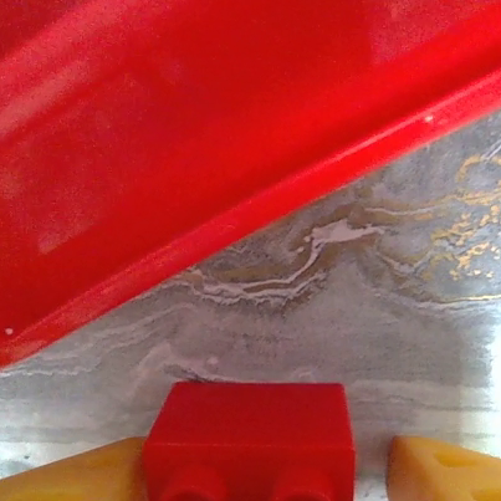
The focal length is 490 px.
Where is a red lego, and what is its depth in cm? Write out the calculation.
Pixel: (249, 464)
Endpoints: (147, 479), (353, 479)
Size in pixels = 353 − 147 = 206 px
Physical size ≈ 3.1 cm
Depth = focal length × physical size ÷ size in pixels = 490 × 3.1 ÷ 206 = 7.4 cm
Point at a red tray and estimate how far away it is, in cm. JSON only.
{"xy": [71, 138], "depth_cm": 3.5}
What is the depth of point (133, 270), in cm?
4.9
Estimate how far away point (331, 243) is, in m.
0.081
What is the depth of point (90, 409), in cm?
9.3
